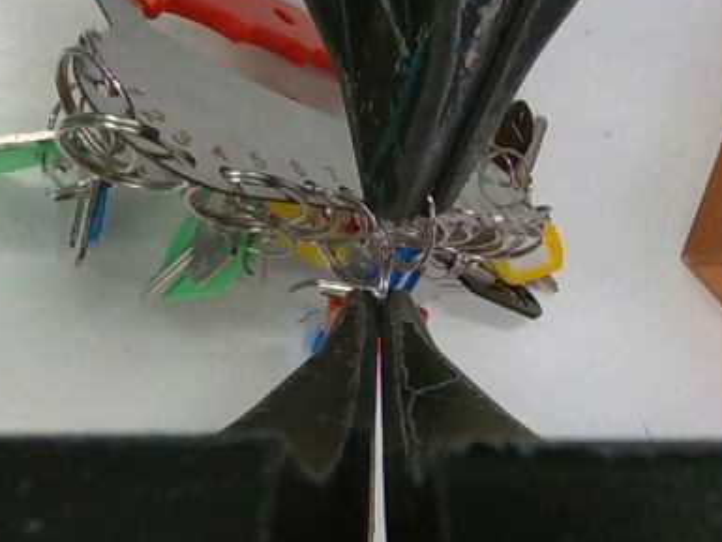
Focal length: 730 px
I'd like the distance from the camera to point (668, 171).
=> About 313 millimetres.
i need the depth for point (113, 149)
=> About 138 millimetres from the camera.
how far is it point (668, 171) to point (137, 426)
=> They're about 241 millimetres apart.
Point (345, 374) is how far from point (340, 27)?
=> Estimated: 65 millimetres.
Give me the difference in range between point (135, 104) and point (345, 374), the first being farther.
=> Point (135, 104) sits 42 millimetres further back.
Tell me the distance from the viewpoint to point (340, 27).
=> Roughly 129 millimetres.
